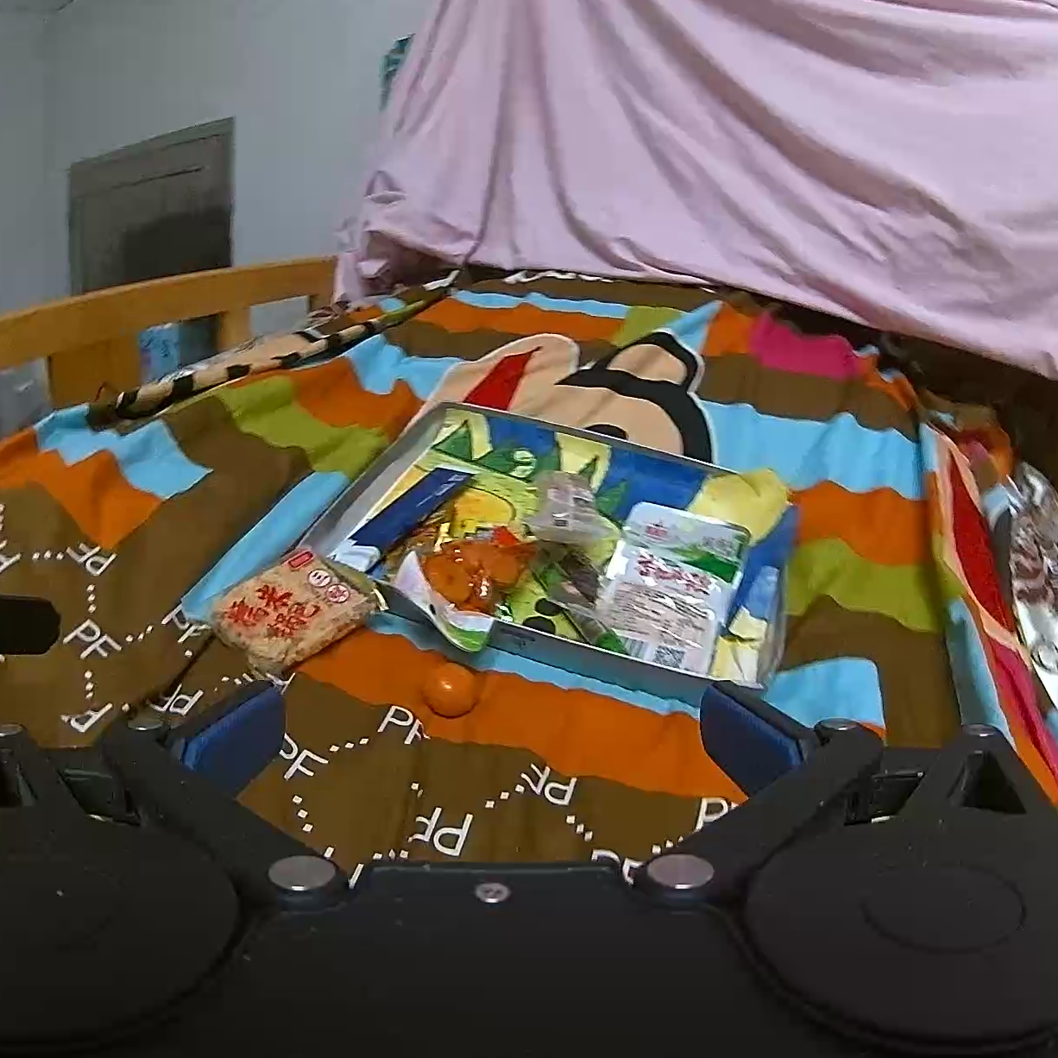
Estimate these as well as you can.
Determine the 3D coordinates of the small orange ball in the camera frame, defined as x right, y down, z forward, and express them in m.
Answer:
(-0.027, 0.095, 0.378)
